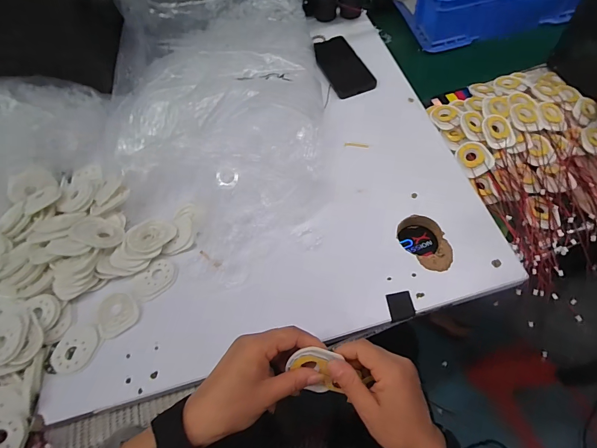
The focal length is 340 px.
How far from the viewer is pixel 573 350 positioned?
515 millimetres

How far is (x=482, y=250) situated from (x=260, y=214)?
0.313 metres

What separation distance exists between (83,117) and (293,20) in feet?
1.363

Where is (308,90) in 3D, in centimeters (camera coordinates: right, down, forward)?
(1.9, -21.7, 55.5)

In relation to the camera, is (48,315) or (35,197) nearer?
(48,315)

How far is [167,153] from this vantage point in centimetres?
52.1

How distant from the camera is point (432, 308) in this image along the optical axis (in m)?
0.405

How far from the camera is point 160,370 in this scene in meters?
0.428

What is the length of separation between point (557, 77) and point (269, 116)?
1.835ft

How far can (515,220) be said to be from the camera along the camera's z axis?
1.493 feet

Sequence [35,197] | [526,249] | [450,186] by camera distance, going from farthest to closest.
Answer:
[35,197] > [450,186] > [526,249]

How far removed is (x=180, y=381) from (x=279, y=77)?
17.77 inches

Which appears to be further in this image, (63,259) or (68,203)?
(68,203)

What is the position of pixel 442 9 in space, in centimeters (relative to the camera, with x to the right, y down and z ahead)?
(27.6, -41.0, 62.2)

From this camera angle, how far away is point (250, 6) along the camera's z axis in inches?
26.74

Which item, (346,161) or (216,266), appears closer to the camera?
(216,266)

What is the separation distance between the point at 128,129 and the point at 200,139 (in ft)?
0.409

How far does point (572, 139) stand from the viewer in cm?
50.6

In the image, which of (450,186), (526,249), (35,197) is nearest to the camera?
(526,249)

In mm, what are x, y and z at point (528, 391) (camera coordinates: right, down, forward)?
(613, 445, 839)

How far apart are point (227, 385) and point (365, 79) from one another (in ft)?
1.798

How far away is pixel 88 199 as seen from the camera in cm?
52.9

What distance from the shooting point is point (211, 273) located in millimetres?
469
